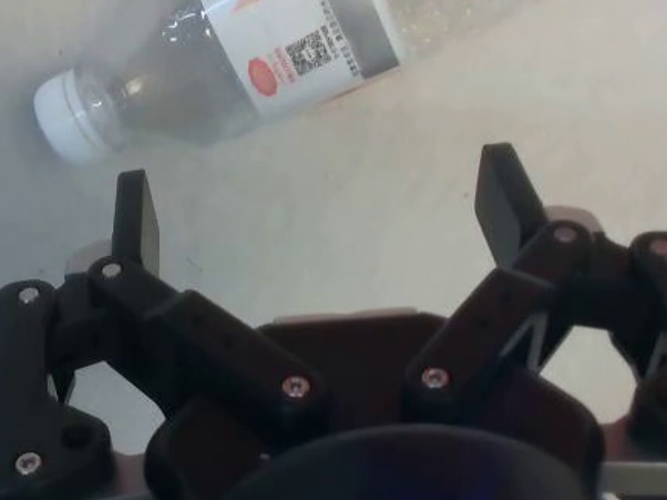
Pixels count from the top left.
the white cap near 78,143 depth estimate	12.8 inches.
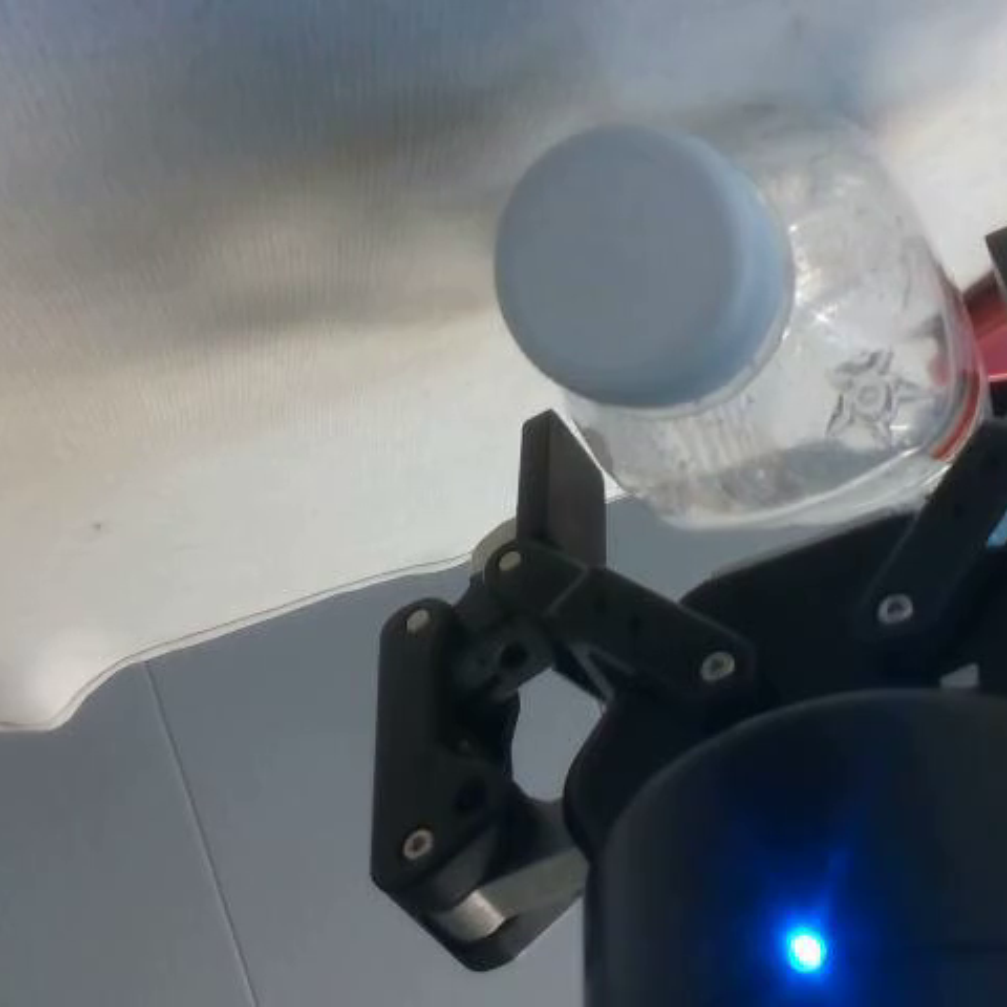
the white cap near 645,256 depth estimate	5.6 inches.
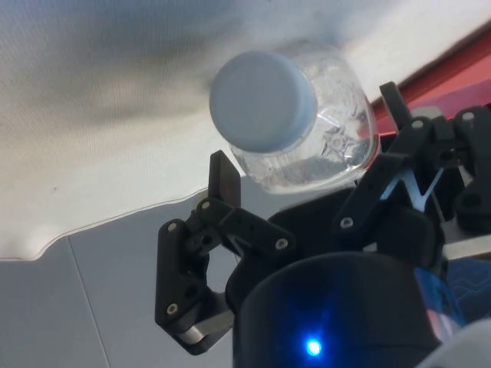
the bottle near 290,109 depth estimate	5.6 inches.
